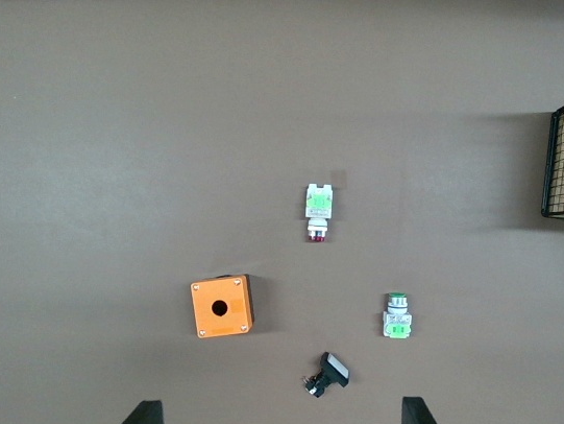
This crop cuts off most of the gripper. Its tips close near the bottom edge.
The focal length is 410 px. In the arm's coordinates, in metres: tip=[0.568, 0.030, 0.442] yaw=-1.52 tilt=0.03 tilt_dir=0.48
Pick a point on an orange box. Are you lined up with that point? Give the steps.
Orange box: at (222, 298)
Spot straight below the gripper: (308, 279)
Error right in the image ≈ -0.117 m
Error up in the image ≈ -0.016 m
Image right, in the arm's axes = (cos(yaw), sin(yaw)) = (cos(-1.52), sin(-1.52)) = (0.051, -0.999)
Image up, in the arm's axes = (-sin(yaw), cos(yaw)) = (0.999, 0.051)
Move = error right · image right + error up · image up = -0.117 · (0.051, -0.999) + (-0.016) · (0.999, 0.051) = (-0.022, 0.116) m
Target = tip + move = (0.568, 0.030) + (-0.022, 0.116) = (0.546, 0.146) m
Distance to move = √((-0.022)² + 0.116²) = 0.118 m
Lined up (within 0.02 m)? 0.118 ≥ 0.02, so no
